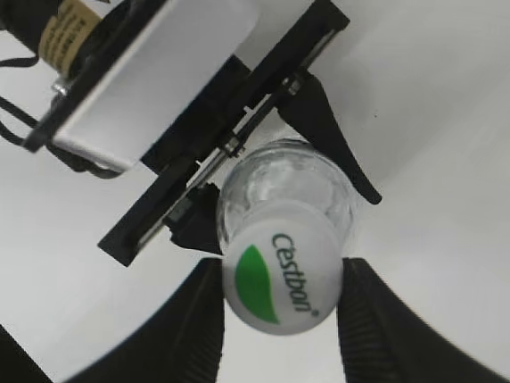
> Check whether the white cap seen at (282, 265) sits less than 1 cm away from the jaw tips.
No.
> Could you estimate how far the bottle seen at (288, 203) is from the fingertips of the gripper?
Measured from the fingertips, the bottle seen at (288, 203) is 25 mm away.
